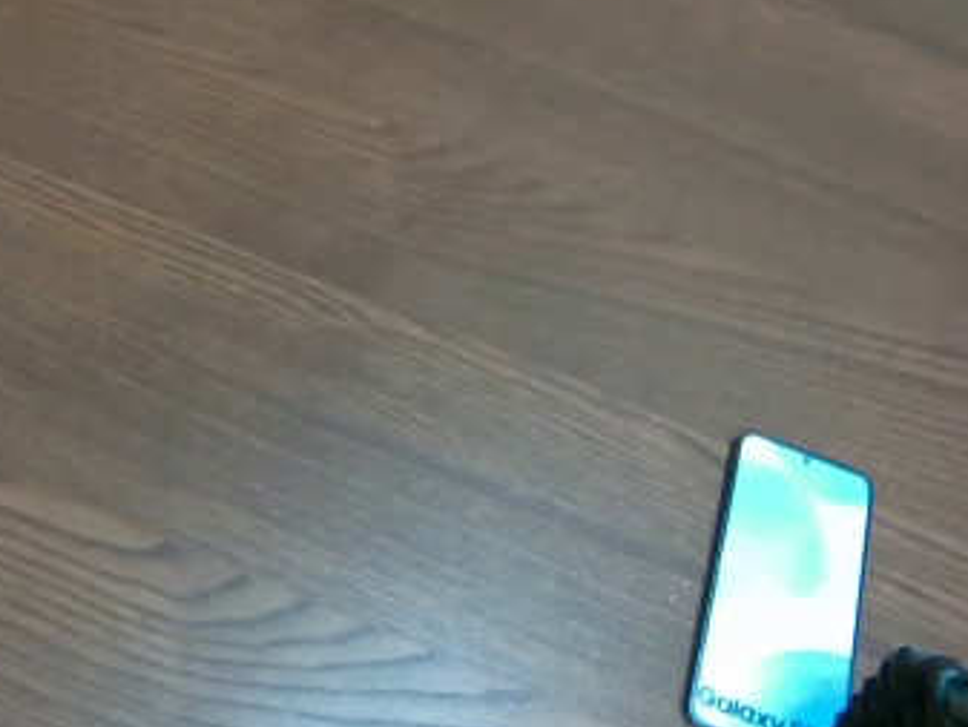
The side offset from the fingertips to the phone works out to 20.7 cm to the right.
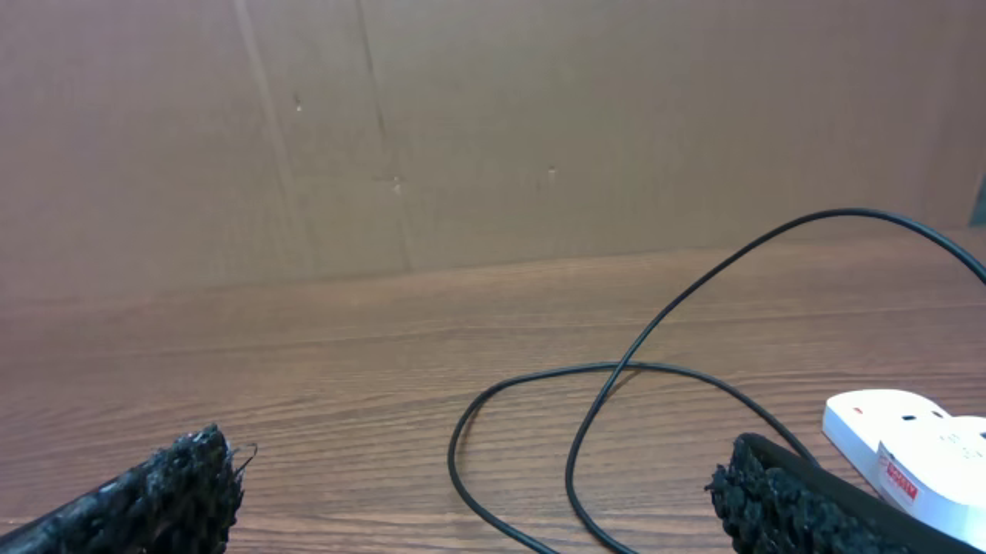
The side offset from the fingertips to the white adapter at pixel (x=912, y=447) works out to 21.1 cm to the right.
